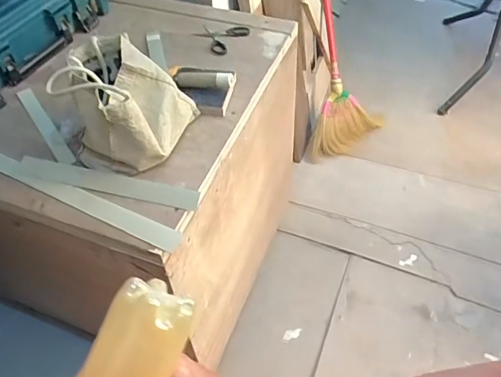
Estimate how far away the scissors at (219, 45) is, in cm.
107.1
